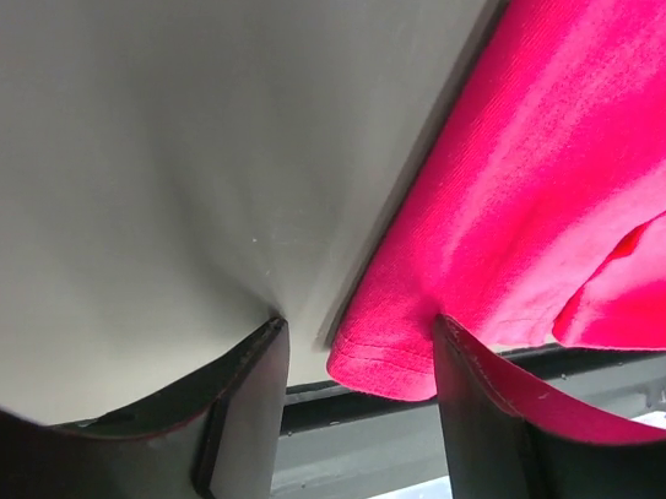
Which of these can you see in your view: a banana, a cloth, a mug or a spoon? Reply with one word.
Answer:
Cloth
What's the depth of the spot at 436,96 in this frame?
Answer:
Somewhere near 10.9 cm.
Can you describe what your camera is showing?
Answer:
Two dark gripper fingers are at the bottom of the view, with a bright pink piece of fabric lying on a smooth grey surface near its edge.
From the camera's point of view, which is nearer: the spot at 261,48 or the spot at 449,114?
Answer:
The spot at 261,48 is nearer the lens.
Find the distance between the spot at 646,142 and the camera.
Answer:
Maybe 13.1 cm.
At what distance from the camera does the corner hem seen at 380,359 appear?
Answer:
The camera is 16.2 cm from the corner hem seen at 380,359.
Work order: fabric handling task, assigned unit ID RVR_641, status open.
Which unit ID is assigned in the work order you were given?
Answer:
RVR_641
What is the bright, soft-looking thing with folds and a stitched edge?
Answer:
A pink cloth
